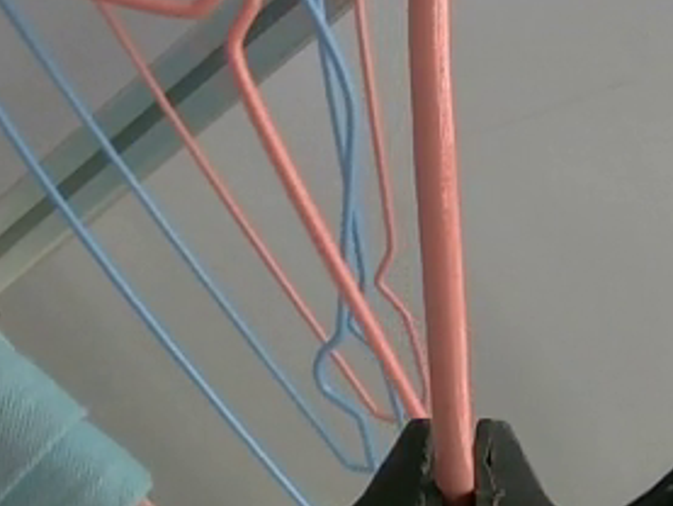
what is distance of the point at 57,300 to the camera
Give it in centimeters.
Roughly 75.5 cm.
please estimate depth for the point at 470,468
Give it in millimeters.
Approximately 115 mm.
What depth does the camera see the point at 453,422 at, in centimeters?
Looks like 11.5 cm.
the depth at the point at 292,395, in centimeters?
Around 72.0 cm.
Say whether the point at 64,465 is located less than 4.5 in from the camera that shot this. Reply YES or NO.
NO.
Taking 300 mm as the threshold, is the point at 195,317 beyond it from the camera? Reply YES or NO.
YES.
